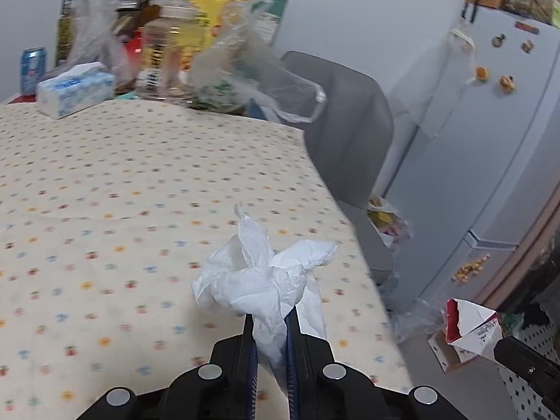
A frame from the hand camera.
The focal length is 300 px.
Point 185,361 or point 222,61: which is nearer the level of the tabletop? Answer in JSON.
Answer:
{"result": "point 185,361"}
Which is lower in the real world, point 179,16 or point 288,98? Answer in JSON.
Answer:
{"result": "point 288,98"}
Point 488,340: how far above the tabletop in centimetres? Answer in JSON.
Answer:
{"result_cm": 6.9}
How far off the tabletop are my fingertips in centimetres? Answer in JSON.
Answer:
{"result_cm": 7.8}
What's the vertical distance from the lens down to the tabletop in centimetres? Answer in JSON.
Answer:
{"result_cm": 18.5}
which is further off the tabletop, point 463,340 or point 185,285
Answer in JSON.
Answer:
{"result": "point 463,340"}
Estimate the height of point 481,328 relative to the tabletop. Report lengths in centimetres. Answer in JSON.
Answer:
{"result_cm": 7.2}
